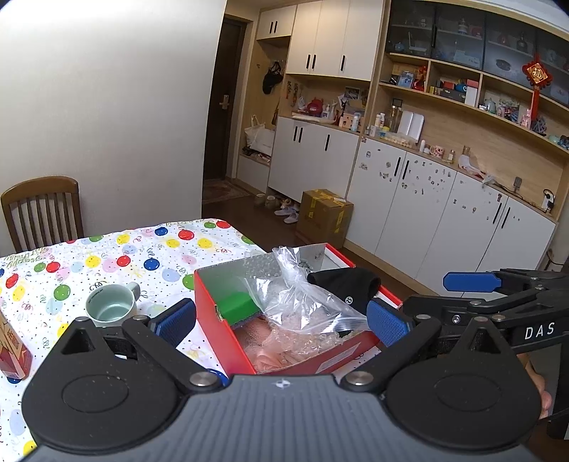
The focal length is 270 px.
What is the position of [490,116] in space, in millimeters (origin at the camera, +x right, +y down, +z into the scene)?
(1423, -822, 1264)

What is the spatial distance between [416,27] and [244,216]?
234.7 centimetres

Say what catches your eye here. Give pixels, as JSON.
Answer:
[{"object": "clear bag", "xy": [302, 306]}]

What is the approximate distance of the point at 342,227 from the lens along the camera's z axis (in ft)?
7.14

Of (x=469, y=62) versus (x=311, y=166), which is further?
(x=311, y=166)

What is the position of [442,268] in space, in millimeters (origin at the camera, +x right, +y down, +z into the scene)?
(1172, 231, 1685)

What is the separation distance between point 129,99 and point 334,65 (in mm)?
1726

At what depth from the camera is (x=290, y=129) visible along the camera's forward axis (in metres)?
2.50

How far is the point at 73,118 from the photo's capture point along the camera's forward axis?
834mm

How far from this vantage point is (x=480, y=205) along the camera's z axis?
139.6 cm

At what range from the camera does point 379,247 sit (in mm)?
2067

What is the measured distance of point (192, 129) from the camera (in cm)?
130.3

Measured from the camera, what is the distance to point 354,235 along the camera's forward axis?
2.23 meters

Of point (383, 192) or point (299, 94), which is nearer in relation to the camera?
point (383, 192)

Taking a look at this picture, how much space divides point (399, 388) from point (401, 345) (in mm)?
24

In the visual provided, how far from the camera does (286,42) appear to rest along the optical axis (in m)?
2.43

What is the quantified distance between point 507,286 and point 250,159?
312.5 cm

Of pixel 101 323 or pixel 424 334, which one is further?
pixel 101 323
